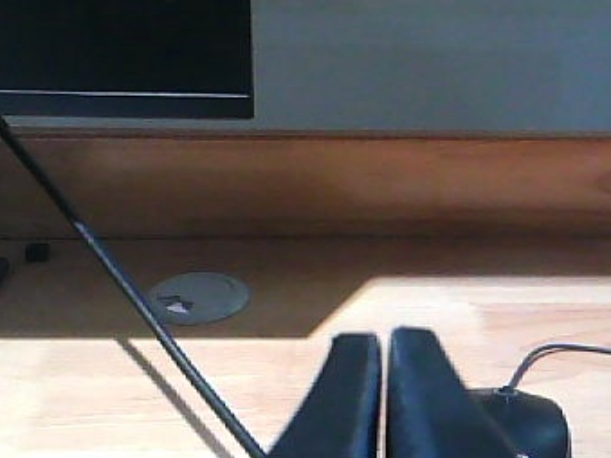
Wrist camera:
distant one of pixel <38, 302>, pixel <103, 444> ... pixel <38, 302>
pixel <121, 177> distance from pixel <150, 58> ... 23.4 cm
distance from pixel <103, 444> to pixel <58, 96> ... 17.7 cm
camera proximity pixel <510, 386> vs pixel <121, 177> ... pixel <510, 386>
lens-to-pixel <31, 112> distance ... 46.3 cm
